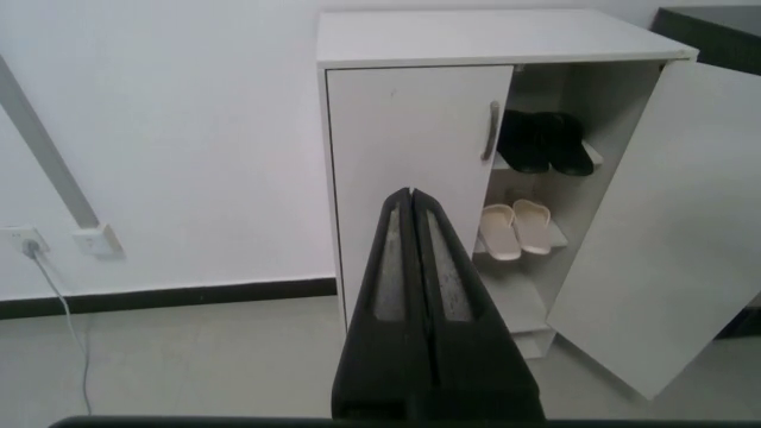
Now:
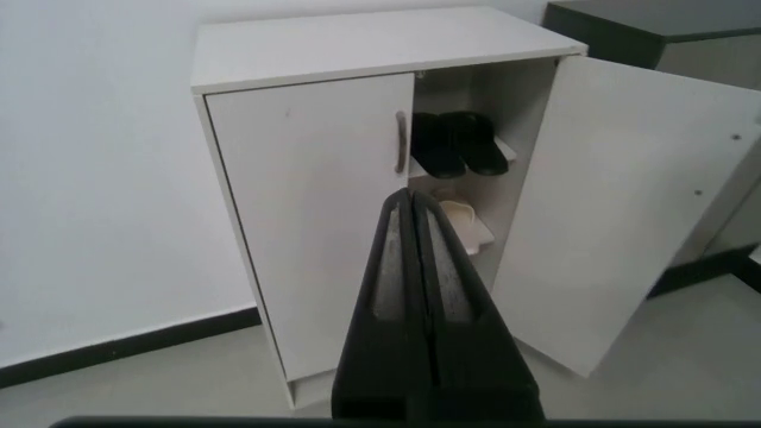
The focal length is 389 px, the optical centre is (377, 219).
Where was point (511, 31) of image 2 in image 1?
[616, 33]
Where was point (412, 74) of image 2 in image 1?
[511, 66]
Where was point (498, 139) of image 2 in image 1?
[586, 142]
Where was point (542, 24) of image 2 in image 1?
[651, 28]
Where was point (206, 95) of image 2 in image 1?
[327, 70]
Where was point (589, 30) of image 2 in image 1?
[703, 36]
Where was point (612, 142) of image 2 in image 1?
[714, 151]
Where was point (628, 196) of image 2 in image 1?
[724, 210]
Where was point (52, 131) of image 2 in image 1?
[188, 98]
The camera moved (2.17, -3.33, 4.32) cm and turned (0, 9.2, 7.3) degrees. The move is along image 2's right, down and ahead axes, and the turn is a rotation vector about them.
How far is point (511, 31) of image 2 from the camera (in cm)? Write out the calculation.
Match in image 1: (616, 33)
Lens distortion: small
Corrected for the turn = (616, 33) rotated by (0, -9.2, -7.3) degrees = (514, 24)
Shift in y = 24 - 31 = -7 px, too small to triangulate
Depth by eye ≈ 52.7 cm
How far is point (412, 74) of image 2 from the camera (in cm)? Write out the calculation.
Match in image 1: (511, 66)
Lens distortion: small
Corrected for the turn = (511, 66) rotated by (0, -9.2, -7.3) degrees = (425, 60)
Shift in y = 60 - 74 = -14 px
Pixels from centre = 60 - 219 = -159 px
Depth = (focal length * move down - pixels from centre * move ahead) / shift = (389 * (-3.33) - (-159) * 4.32) / (-14) = (-1295.37 - (-686.88)) / (-14) = -608.49 / (-14) = 43.5 cm
